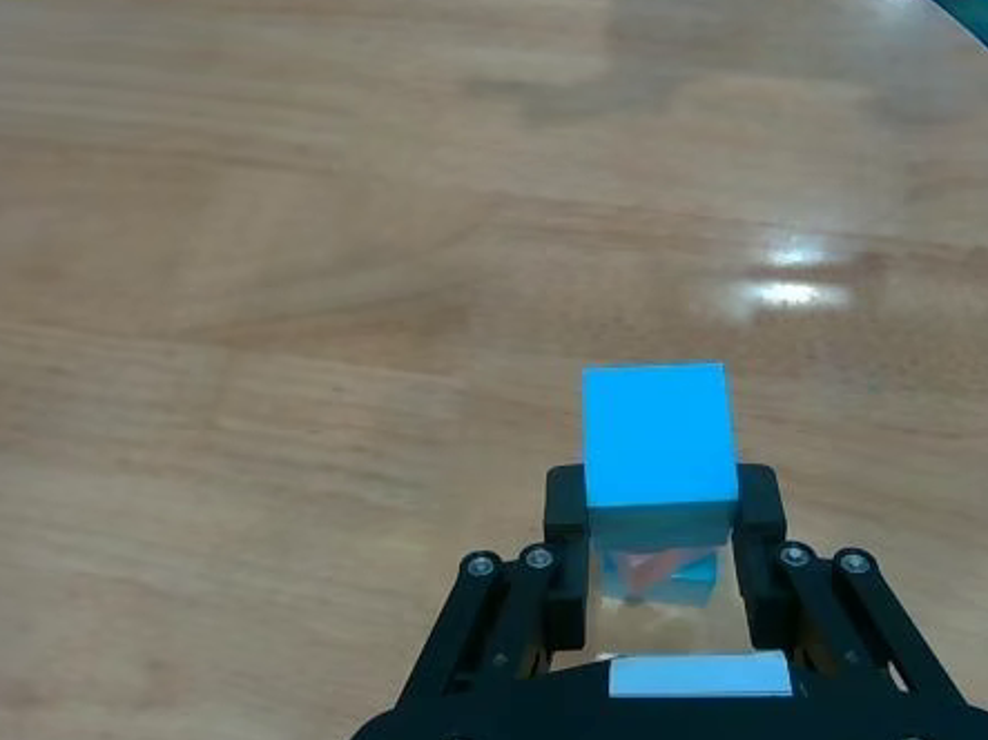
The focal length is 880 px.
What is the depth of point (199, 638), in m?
0.242
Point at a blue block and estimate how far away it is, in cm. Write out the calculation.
Pixel: (659, 453)
Opposite edges: (656, 365), (663, 546)
Size in the image = √((663 - 656)² + (546 - 365)²) = 181 px
Physical size ≈ 3.6 cm
Distance from the camera = focal length · physical size / size in the image = 880 · 3.6 / 181 = 17.5 cm
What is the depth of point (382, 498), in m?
0.264
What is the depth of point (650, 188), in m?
0.329
